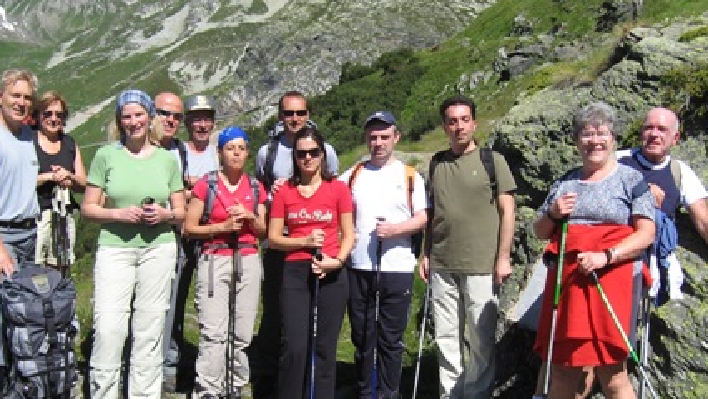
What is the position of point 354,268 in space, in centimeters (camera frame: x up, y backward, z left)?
(-77, -776, -1)

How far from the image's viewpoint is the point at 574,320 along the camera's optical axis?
5864 mm

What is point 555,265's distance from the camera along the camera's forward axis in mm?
6137

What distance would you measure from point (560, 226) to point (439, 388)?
356 cm

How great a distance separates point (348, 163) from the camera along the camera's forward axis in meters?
26.4

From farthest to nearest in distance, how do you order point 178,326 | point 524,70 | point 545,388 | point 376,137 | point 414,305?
point 524,70 > point 414,305 > point 178,326 > point 376,137 > point 545,388

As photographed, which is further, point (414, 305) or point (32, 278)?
point (414, 305)

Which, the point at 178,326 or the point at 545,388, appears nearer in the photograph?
the point at 545,388

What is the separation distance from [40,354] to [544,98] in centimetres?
686

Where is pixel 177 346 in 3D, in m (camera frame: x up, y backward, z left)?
(-1.86, -8.84, 2.23)

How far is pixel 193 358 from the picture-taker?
1012cm

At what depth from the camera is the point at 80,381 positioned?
8.54 metres

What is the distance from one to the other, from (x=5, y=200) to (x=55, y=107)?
1108mm

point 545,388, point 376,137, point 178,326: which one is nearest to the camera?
point 545,388

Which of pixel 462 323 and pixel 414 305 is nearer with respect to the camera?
pixel 462 323

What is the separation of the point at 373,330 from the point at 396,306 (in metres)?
0.42

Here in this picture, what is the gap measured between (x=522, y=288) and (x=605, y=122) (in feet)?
10.1

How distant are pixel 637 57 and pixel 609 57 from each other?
3.62 ft

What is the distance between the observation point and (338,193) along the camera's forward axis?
7.51 metres

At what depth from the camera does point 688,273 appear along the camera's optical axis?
664 cm

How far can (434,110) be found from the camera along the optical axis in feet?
142

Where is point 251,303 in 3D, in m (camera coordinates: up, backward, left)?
(-1.18, -7.93, 1.15)

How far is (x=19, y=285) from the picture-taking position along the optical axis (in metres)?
6.69
